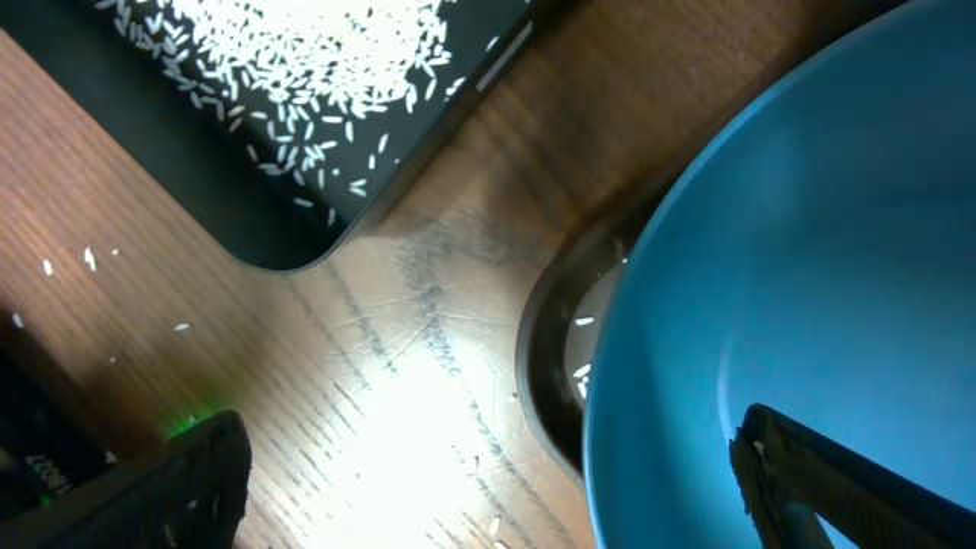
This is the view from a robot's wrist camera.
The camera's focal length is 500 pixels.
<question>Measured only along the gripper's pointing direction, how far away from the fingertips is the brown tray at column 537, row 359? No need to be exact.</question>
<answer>Around 6 cm forward.</answer>
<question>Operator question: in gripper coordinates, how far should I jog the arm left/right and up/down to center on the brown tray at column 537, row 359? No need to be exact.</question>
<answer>Move the gripper 2 cm right and 2 cm down.</answer>
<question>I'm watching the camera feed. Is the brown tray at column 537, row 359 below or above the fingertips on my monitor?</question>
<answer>In the image, the brown tray at column 537, row 359 is above the fingertips.</answer>
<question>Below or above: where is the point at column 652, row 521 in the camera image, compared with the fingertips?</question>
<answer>The point at column 652, row 521 appears below the fingertips in the camera image.</answer>
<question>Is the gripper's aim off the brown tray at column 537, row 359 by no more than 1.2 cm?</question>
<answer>no</answer>
